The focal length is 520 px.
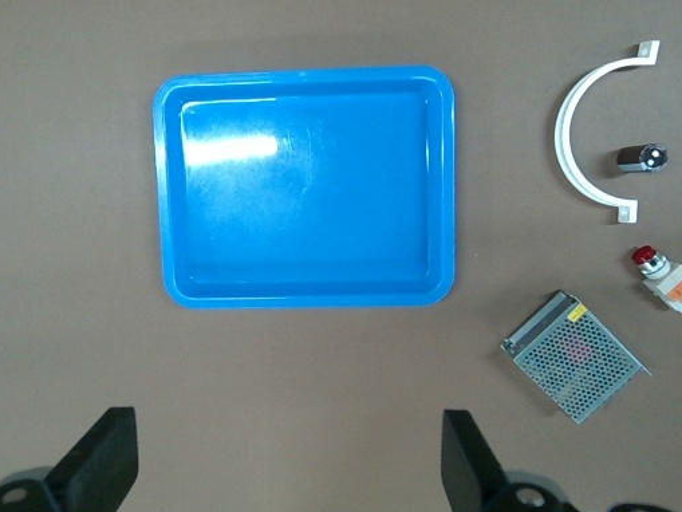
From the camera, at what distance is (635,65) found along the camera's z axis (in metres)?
0.57

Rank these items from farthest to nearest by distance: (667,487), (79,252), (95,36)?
(667,487) > (79,252) > (95,36)

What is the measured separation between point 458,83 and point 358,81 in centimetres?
11.8

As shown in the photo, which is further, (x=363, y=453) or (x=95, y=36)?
(x=363, y=453)

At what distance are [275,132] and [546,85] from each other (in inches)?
12.28

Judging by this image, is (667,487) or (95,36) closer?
(95,36)

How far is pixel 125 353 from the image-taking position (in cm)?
63.8

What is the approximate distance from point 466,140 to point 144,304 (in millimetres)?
432

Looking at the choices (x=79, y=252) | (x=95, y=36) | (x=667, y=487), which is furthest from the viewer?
(x=667, y=487)

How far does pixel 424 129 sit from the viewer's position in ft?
1.95

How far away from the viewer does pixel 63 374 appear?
0.64 meters

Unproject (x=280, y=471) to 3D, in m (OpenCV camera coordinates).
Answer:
(-0.077, 0.271, 0.659)

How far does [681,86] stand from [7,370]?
874mm

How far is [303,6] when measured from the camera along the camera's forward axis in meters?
0.58

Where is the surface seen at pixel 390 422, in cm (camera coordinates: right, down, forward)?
(6.1, 20.6, 64.9)

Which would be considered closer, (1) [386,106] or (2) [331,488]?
(1) [386,106]

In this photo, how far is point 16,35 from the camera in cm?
58.1

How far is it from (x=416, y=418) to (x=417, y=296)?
0.16 metres

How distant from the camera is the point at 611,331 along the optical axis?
63.0cm

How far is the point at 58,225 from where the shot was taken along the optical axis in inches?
24.19

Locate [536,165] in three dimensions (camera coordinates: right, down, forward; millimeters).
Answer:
(225, -104, 602)

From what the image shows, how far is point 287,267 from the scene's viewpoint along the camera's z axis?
620 mm

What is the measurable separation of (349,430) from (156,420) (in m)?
0.24
